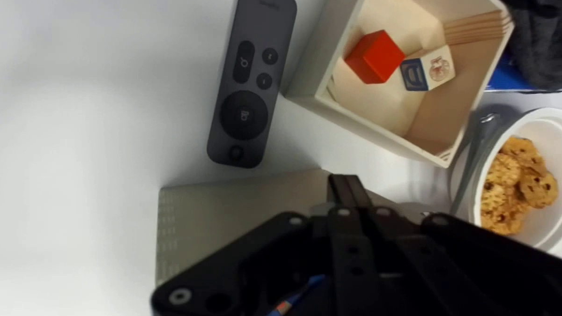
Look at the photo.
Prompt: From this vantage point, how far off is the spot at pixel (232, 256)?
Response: 4.0 inches from the camera.

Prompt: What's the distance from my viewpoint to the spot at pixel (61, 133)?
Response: I'd say 9.4 inches.

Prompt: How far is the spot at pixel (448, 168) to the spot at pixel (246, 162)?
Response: About 8.4 inches apart.

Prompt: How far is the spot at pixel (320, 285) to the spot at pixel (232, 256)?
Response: Just about 1.0 inches.

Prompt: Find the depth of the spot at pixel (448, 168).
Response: Around 13.9 inches.

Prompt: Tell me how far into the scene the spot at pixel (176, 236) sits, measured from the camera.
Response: Roughly 6.9 inches.

